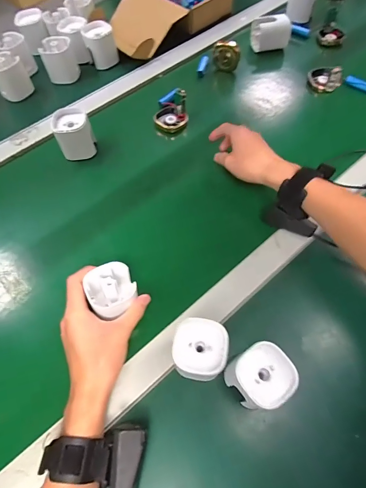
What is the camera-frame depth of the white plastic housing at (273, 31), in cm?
65.9
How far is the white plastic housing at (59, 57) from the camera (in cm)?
62.4
